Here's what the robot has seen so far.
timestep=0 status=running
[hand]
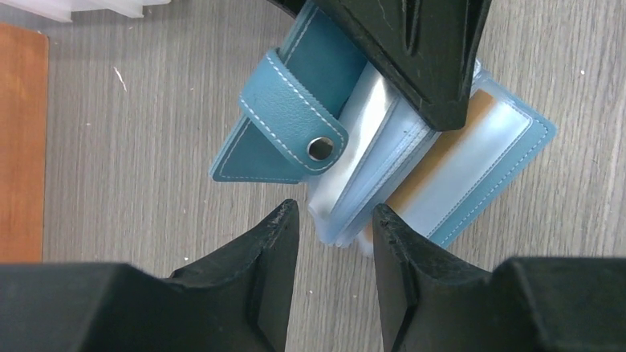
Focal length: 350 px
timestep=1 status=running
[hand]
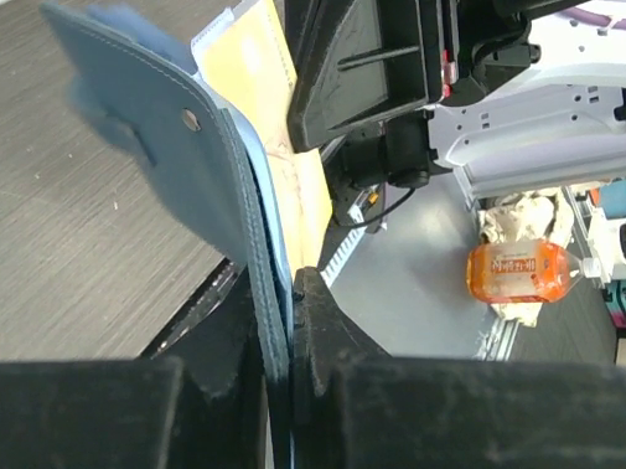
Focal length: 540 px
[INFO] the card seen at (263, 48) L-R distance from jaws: Left 0.5 centimetres
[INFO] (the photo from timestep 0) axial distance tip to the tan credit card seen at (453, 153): 1.0 centimetres
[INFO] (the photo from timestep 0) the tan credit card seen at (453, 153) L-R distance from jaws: Right 4.7 centimetres
